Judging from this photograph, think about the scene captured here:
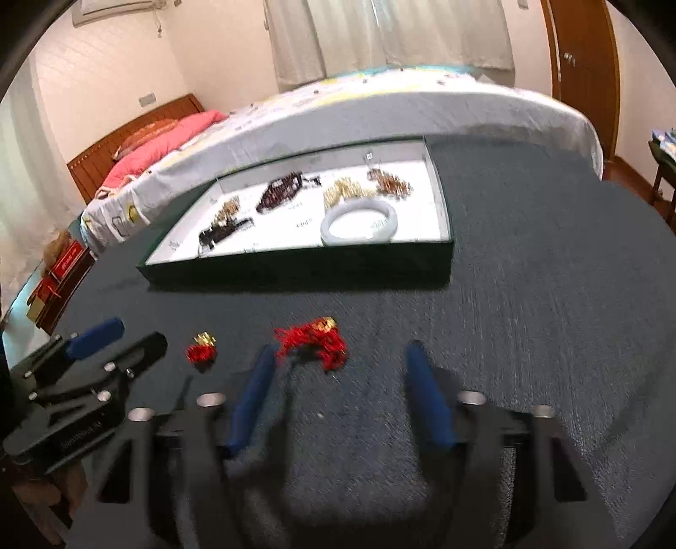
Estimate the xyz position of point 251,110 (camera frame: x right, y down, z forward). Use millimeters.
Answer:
(-465, -894, 1066)

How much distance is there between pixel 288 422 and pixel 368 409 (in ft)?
0.149

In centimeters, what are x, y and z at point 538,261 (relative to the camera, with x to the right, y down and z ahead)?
(15.0, -1.6, 15.6)

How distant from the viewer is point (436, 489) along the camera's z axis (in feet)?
0.281

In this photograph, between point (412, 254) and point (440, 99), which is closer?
point (412, 254)

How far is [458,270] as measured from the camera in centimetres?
17.0

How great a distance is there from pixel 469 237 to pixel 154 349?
240mm

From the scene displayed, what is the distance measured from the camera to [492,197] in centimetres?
22.2

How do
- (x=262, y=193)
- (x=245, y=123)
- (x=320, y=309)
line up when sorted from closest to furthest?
(x=320, y=309) → (x=262, y=193) → (x=245, y=123)

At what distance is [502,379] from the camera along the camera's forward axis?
0.113 metres

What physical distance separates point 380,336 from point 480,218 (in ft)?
0.473

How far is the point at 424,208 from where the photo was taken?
22.4 cm

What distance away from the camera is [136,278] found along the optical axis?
29.0 centimetres

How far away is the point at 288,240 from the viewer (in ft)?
0.790

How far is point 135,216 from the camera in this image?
2.324 feet

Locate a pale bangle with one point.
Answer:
[359, 222]

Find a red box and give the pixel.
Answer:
[64,262]

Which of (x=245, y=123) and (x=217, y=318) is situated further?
(x=245, y=123)

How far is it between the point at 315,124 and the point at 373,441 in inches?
20.61

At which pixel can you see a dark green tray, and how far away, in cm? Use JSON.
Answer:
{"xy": [296, 270], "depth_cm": 18.6}
